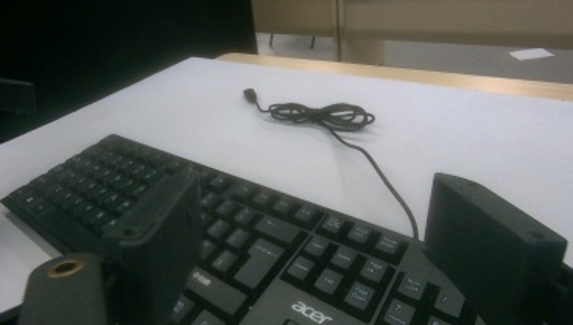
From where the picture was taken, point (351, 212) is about 26.4 cm away.
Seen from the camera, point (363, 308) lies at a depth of 17.7 cm.
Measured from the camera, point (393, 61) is 226.1 cm away.
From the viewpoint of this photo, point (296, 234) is 22.3 cm away.
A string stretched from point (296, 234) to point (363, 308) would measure 6.5 cm.
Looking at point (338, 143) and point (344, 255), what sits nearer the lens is point (344, 255).
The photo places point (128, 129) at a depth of 44.1 cm.
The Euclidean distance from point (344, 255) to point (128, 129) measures 35.2 cm.
